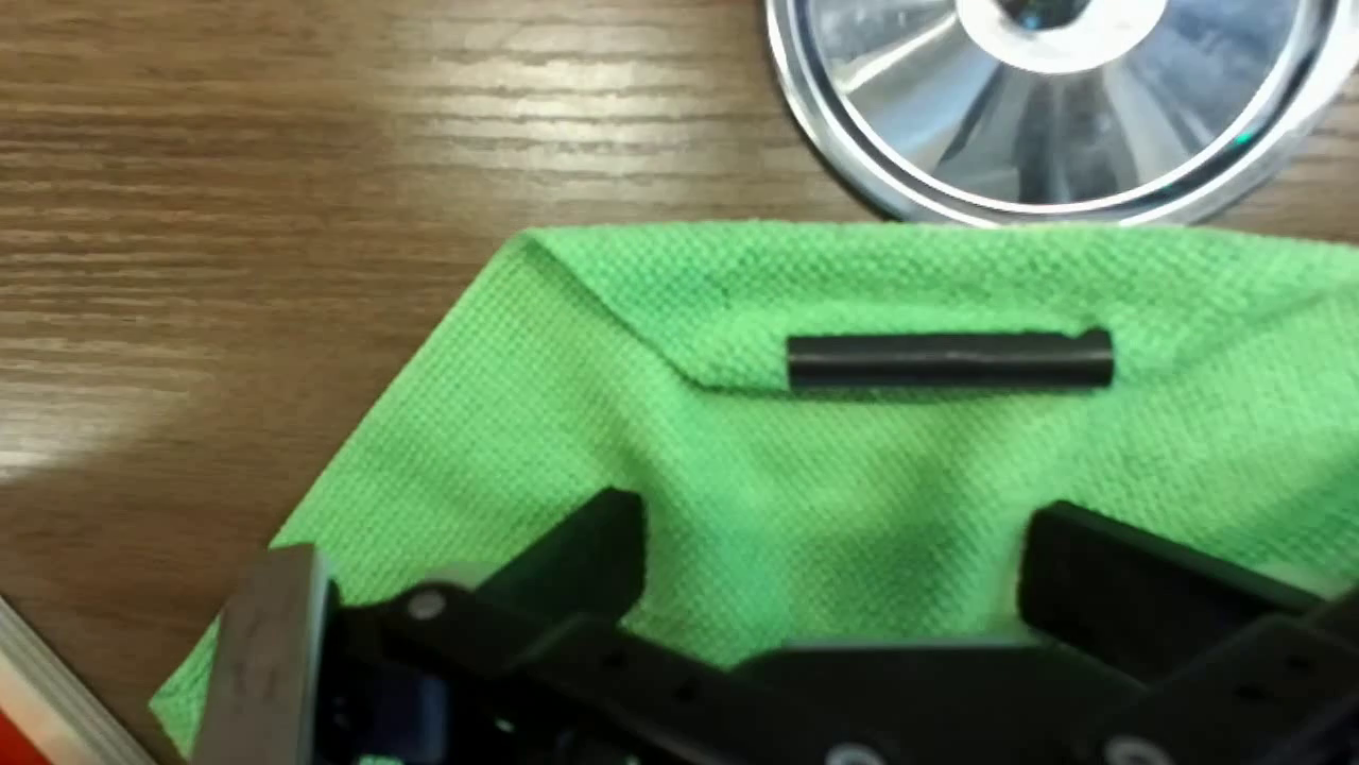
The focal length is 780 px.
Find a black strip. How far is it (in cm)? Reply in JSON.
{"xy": [950, 361], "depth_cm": 14.3}
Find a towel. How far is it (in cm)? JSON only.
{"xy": [722, 468], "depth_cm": 15.4}
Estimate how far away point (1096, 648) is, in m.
0.130
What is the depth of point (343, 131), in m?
0.171
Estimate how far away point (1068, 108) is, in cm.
15.2
